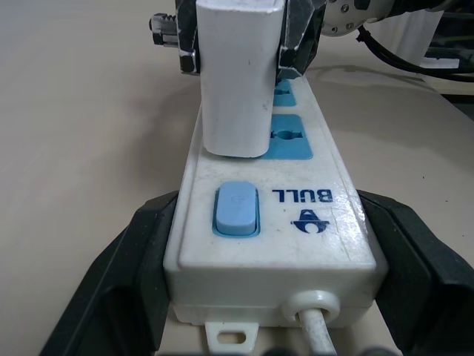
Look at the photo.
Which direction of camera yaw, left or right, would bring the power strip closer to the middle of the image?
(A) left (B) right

B

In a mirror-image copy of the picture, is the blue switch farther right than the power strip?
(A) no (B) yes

B

